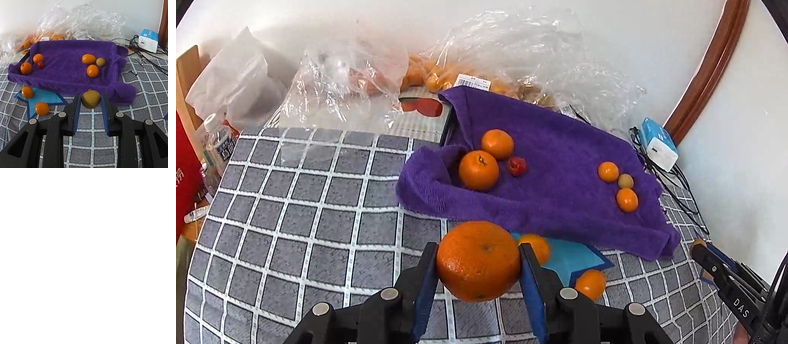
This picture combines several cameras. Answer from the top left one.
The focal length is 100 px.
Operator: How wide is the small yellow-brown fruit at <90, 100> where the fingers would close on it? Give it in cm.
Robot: 2.5
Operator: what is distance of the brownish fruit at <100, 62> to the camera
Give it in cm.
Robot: 28.1
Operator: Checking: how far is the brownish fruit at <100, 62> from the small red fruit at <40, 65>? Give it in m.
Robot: 0.193
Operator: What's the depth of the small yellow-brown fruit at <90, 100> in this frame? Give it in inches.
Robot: 4.5
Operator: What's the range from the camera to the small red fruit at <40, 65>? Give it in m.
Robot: 0.287
